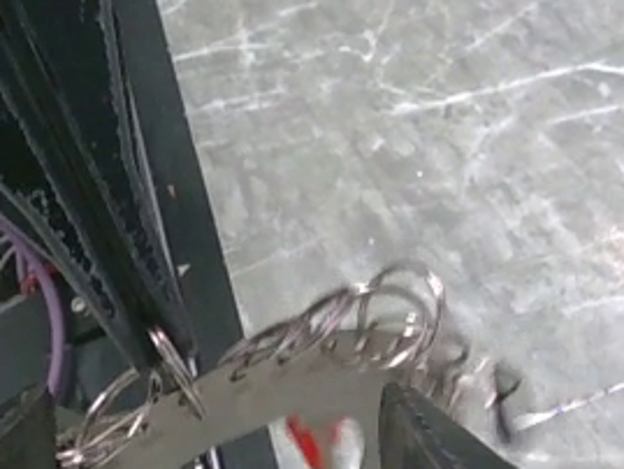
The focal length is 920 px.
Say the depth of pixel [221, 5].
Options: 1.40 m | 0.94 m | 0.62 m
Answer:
0.62 m
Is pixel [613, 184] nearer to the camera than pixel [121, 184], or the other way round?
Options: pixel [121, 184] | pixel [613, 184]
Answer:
pixel [121, 184]
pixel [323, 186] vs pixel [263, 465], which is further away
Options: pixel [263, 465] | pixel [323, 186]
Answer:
pixel [323, 186]
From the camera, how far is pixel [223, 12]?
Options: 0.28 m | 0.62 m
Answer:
0.62 m
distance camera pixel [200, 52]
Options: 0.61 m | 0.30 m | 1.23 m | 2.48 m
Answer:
0.61 m
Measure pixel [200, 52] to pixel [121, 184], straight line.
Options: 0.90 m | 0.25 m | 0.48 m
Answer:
0.48 m
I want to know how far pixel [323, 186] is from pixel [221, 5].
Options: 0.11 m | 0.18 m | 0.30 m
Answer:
0.18 m
